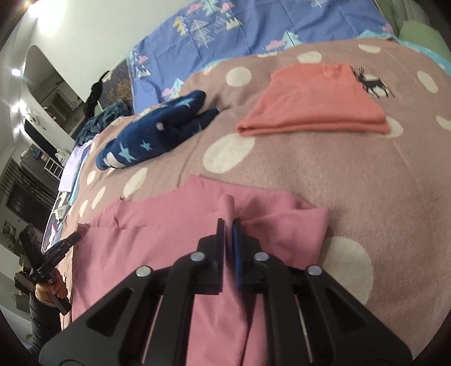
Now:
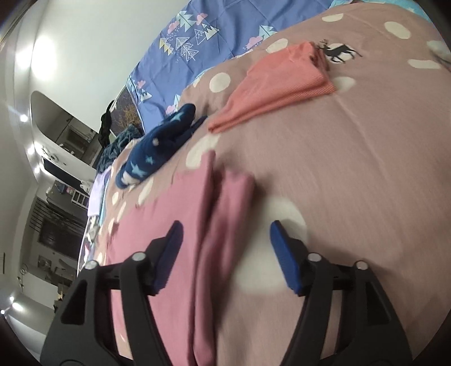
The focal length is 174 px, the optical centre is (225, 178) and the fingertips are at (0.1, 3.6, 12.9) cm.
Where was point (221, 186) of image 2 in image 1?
[271, 206]
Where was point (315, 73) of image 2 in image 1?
[375, 108]
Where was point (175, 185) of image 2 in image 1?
[189, 187]
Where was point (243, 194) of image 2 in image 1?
[322, 228]
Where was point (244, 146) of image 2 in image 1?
[296, 163]
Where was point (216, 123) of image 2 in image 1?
[251, 124]
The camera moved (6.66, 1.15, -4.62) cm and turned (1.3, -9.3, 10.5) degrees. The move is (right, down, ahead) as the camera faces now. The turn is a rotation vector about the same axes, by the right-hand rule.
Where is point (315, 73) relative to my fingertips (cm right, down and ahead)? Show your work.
Match in image 1: (375, 108)
Lens distortion: too large to triangulate
Depth by eye ≈ 14.7 cm
Right of the camera ≈ 9.9 cm
Down from the camera ≈ -11.6 cm
From the fingertips = (right, down, depth) - fingertips = (9.9, -11.6, 14.7) - (0.1, 3.6, 12.9) = (9.8, -15.2, 1.8) cm
Between the fingers? no
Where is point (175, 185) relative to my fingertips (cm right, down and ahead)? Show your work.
Match in image 1: (189, 187)
Lens distortion: small
With the camera's turn undone = (189, 187) rotated by (-1.3, 9.3, -10.5) degrees = (220, 194)
Disparity in x = 220 - 175 = 45 px
Pixels from centre = 220 - 225 = -5 px
Depth = (focal length × move right - pixels from centre × move ahead) / disparity = (174 × 6.66 - (-5) × (-4.62)) / 45 = (1158.84 - 23.1) / 45 = 1135.74 / 45 = 25.2 cm
Right of the camera ≈ -7.5 cm
Down from the camera ≈ 0.9 cm
From the fingertips = (right, down, depth) - fingertips = (-7.5, 0.9, 25.2) - (0.1, 3.6, 12.9) = (-7.6, -2.7, 12.3) cm
Between the fingers? no
